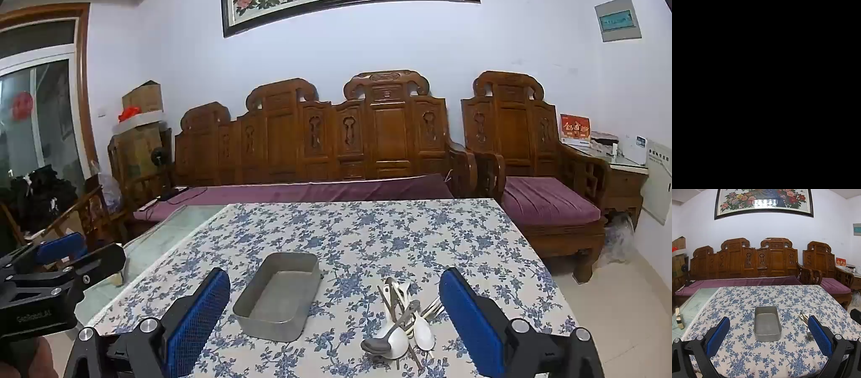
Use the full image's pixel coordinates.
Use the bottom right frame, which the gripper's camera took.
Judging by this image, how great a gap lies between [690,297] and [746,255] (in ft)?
3.555

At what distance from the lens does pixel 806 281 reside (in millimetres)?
1148

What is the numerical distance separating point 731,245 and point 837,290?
1792 millimetres

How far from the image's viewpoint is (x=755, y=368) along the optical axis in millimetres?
250

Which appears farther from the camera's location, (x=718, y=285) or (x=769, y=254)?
(x=769, y=254)

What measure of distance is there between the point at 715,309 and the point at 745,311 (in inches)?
9.19

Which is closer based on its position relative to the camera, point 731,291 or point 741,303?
point 741,303

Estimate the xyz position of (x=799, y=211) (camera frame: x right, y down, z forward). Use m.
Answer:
(0.568, -1.288, 1.290)

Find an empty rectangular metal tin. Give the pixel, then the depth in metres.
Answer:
[767,324], 0.479 metres

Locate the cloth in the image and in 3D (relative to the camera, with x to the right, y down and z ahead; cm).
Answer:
(769, 296), at (2.2, 10.2, 76.7)

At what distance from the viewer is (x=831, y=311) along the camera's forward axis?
1.773ft

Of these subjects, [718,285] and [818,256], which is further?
[818,256]

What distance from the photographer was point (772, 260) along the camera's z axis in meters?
1.546

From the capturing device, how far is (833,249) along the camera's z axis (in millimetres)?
1480

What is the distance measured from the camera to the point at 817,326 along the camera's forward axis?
8.6cm

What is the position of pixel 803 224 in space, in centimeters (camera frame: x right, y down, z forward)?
(64.3, -105.6, 138.8)

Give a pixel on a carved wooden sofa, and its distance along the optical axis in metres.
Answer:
(744, 264), 1.555 metres

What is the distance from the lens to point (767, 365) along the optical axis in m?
0.264

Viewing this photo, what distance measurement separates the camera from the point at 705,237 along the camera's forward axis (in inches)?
56.80

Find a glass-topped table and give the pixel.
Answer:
(695, 305)

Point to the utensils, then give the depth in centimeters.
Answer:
[803, 317], 50.7 centimeters

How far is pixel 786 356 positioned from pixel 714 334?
354 mm
